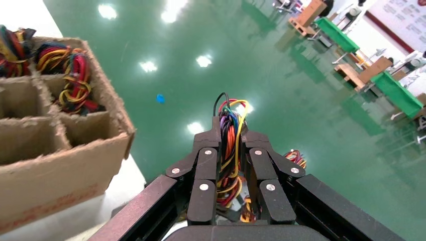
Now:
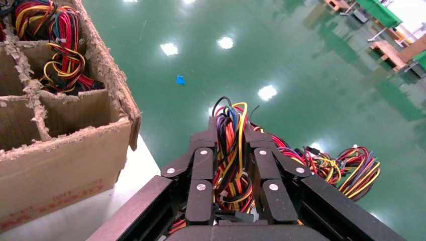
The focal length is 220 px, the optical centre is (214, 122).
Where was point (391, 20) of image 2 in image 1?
[350, 47]
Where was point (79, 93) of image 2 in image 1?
[88, 115]
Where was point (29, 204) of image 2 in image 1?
[39, 204]
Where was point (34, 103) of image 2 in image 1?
[56, 122]
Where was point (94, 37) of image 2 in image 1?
[98, 71]
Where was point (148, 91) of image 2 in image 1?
[130, 108]
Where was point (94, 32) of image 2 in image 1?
[98, 67]
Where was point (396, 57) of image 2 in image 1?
[357, 79]
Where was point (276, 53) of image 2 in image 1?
[250, 73]
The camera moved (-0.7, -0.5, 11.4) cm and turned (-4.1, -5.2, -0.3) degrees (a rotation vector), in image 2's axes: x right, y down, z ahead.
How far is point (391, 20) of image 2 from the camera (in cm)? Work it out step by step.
Same point in image 1: (350, 47)
Lens distortion: small
With the camera's turn undone = (350, 47) rotated by (4.1, 5.2, 0.3) degrees = (384, 24)
Disparity in x = 384 - 391 = -7 px, too small to triangulate
Depth by eye ~ 351.8 cm
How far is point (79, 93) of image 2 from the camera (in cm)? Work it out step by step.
Same point in image 1: (88, 115)
Lens distortion: small
With the camera's turn undone = (88, 115) rotated by (4.1, 5.2, 0.3) degrees = (113, 99)
Disparity in x = 113 - 79 = 34 px
Pixels from centre = 113 - 214 = -101 px
Depth = (focal length * move right - pixels from centre * move ahead) / disparity = (220 * (-0.7) - (-101) * 11.4) / 34 = (-154 - (-1151.4)) / 34 = 997.4 / 34 = 29.3 cm
